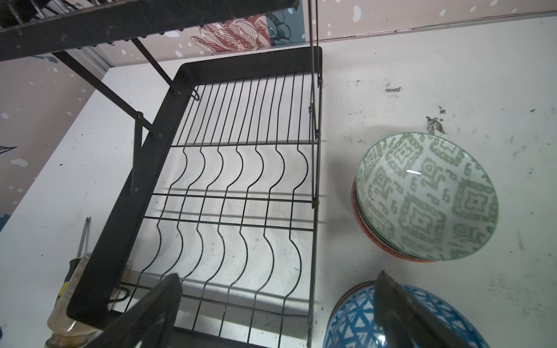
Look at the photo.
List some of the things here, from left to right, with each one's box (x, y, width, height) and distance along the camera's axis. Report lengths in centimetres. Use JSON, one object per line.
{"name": "black dish rack", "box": [0, 0, 322, 347], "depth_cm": 31.9}
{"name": "clear plastic bottle", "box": [45, 253, 53, 95], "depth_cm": 25.1}
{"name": "blue patterned bowl", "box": [323, 282, 166, 66], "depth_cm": 14.8}
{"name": "orange bowl", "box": [351, 179, 82, 84], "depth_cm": 20.5}
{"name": "green patterned bowl", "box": [356, 133, 142, 127], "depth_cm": 22.3}

